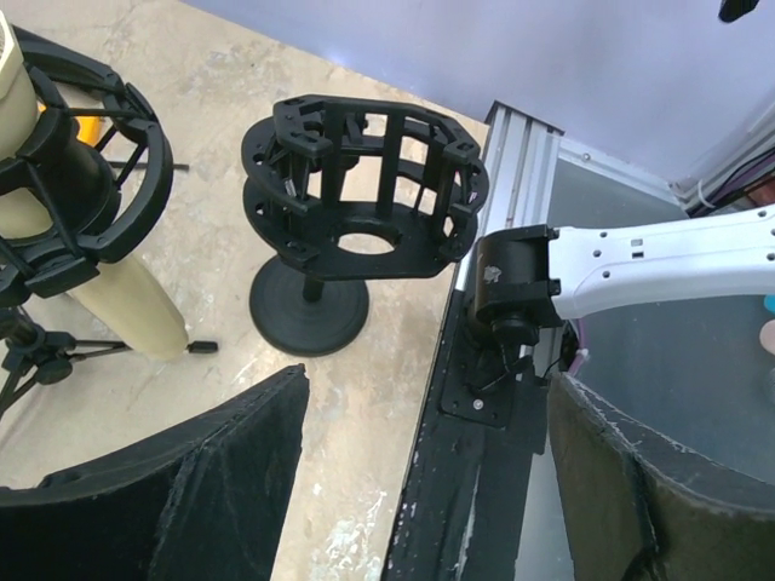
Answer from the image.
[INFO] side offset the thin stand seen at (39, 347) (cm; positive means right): -28.2
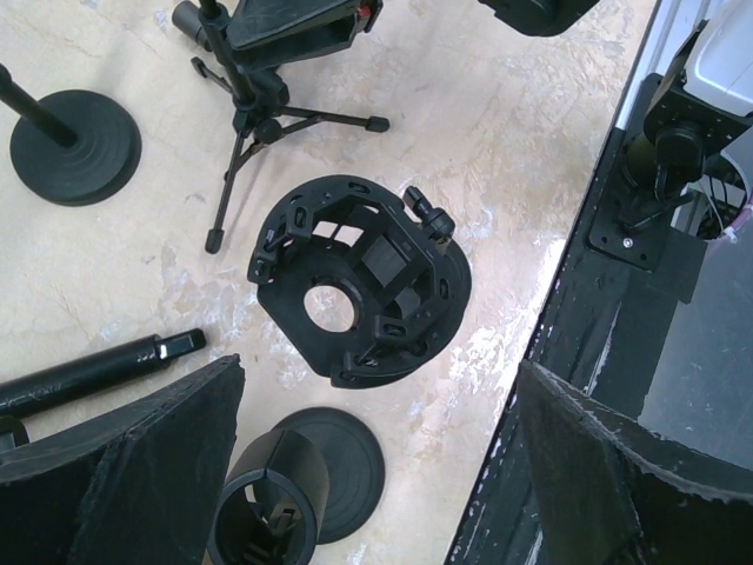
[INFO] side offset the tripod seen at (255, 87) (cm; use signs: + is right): -10.8
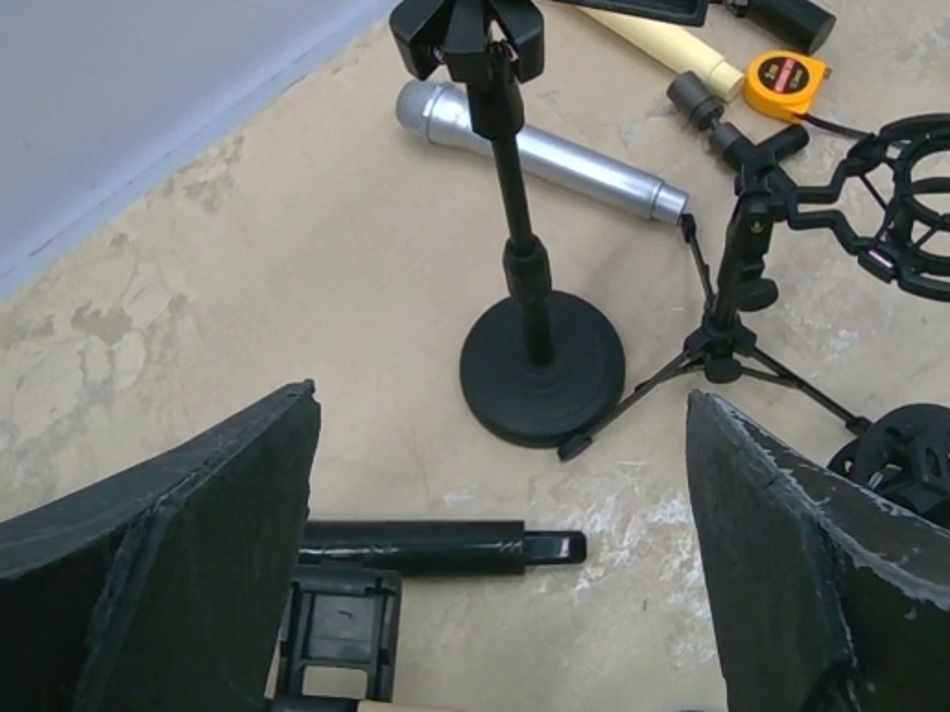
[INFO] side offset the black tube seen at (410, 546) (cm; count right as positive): -6.9
